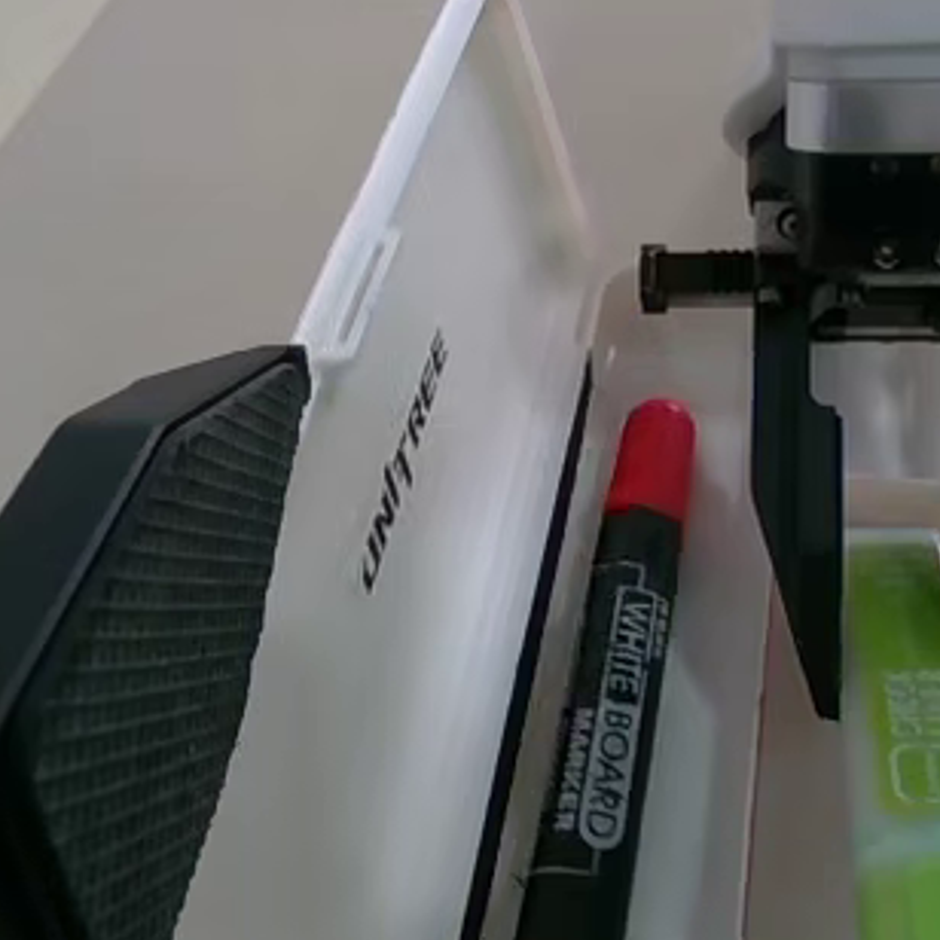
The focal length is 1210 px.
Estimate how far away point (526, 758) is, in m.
0.22
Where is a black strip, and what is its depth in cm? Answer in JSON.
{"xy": [578, 431], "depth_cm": 25.9}
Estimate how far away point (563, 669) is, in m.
0.23
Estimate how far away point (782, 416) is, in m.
0.20
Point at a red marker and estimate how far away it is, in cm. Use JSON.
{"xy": [572, 935], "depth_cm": 18.3}
